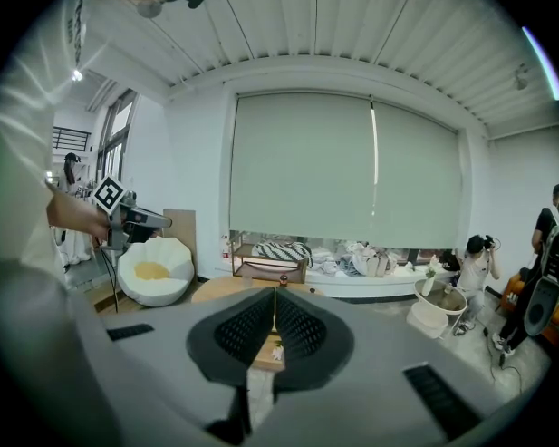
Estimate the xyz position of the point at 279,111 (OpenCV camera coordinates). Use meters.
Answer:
(0.004, -1.333, 1.380)

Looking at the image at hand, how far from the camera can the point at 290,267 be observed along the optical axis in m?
1.490

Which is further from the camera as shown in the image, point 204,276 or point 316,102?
point 204,276

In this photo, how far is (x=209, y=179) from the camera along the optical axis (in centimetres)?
143.8

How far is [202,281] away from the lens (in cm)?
168.7

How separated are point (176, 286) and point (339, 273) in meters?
1.772

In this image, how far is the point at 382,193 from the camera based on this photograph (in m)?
1.355

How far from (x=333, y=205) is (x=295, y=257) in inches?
30.19

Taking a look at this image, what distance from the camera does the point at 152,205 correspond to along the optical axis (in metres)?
1.651

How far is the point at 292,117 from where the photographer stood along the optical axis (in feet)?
4.500

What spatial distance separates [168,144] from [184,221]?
1138 mm

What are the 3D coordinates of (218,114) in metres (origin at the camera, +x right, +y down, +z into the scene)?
(-0.717, -1.294, 1.300)

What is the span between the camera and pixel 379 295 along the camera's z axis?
1.349 meters

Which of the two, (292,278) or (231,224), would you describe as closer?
(292,278)

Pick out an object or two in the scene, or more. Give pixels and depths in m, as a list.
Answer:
- drawer (270, 350): 0.629 m

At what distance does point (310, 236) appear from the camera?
1.558 m

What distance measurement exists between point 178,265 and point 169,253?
0.763 ft

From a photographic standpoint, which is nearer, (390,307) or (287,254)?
(287,254)
